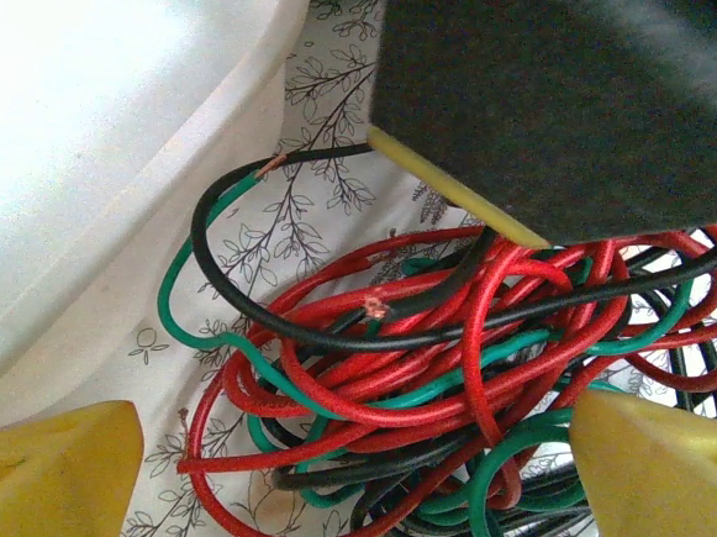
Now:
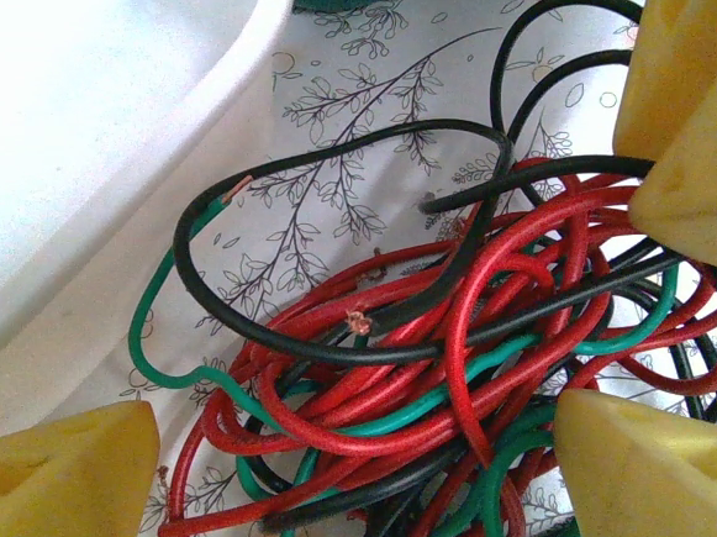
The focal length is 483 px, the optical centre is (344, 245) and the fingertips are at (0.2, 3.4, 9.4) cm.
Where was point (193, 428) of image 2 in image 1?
[212, 381]
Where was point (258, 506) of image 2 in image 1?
[267, 457]
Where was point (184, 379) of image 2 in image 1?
[207, 341]
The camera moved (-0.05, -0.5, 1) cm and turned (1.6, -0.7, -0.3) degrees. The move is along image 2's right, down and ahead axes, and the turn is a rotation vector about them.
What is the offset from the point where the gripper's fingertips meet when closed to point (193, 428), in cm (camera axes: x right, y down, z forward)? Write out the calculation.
Same point in image 1: (212, 381)
Lens distortion: small
With the camera's turn undone = (212, 381) rotated by (-1.6, 0.7, 0.3) degrees = (217, 395)
Shift in y = 395 − 428 = -33 px
Pixels from centre = 395 − 245 = 150 px
Depth = (focal length × move down − pixels from centre × move ahead) ÷ shift = (483 × (-0.5) − 150 × 1) ÷ (-33) = (-241.5 − 150) ÷ (-33) = -391.5 ÷ (-33) = 11.9 cm
Right of the camera = (x − centre x) × depth ÷ focal length = (193 − 344) × 11.9 ÷ 483 = -3.7 cm
Down from the camera = (y − centre y) × depth ÷ focal length = (428 − 245) × 11.9 ÷ 483 = 4.5 cm
From the fingertips = (right, down, depth) − fingertips = (-3.7, 4.5, 11.9) − (0.2, 3.4, 9.4) = (-3.9, 1.1, 2.5) cm
Would the fingertips close on that exact spot? no
